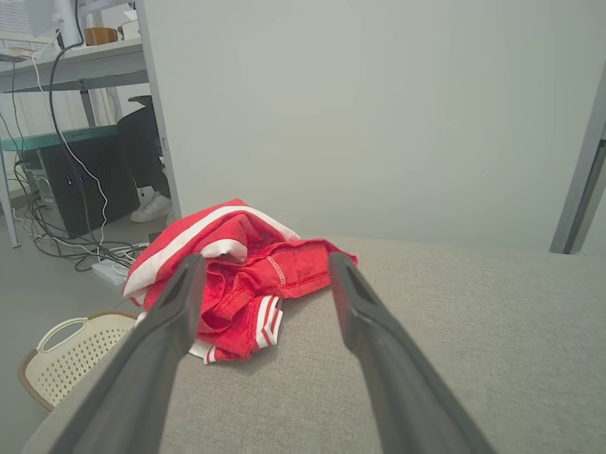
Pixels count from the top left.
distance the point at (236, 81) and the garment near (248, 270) Straight line: 23.0 inches.
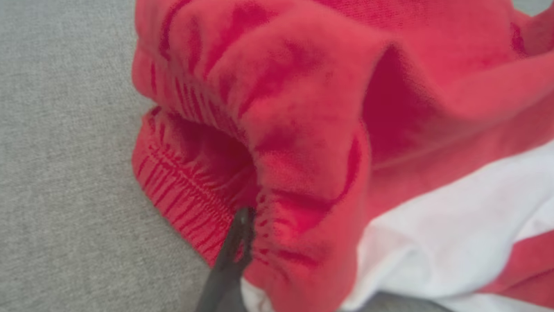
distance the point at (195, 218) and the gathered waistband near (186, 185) Straight line: 0.4 inches.
